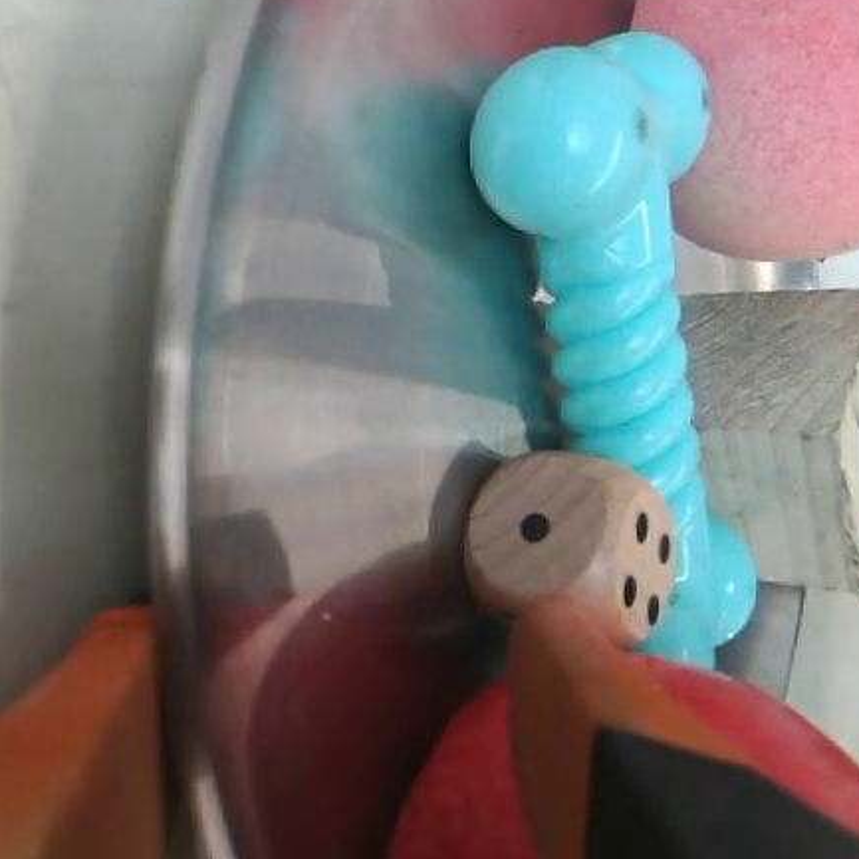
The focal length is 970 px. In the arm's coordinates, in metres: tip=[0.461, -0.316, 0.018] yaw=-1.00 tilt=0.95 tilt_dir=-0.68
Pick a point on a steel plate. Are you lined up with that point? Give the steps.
Steel plate: pixel (183, 368)
Going straight down, the gripper lands at: (239, 632)
Offset right in the image ≈ -0.009 m
Offset up in the image ≈ 0.036 m
Image right, in the arm's axes = (cos(yaw), sin(yaw)) = (cos(-1.00), sin(-1.00)) = (0.540, -0.841)
Image up, in the arm's axes = (-sin(yaw), cos(yaw)) = (0.841, 0.540)
Move = offset right × image right + offset up × image up = -0.009 × (0.540, -0.841) + 0.036 × (0.841, 0.540) = (0.025, 0.027) m
Target = tip + move = (0.461, -0.316) + (0.025, 0.027) = (0.486, -0.289) m
Length of the move = √(0.025² + 0.027²) = 0.037 m
Lined up (within 0.02 m)? 0.037 ≥ 0.02, so no
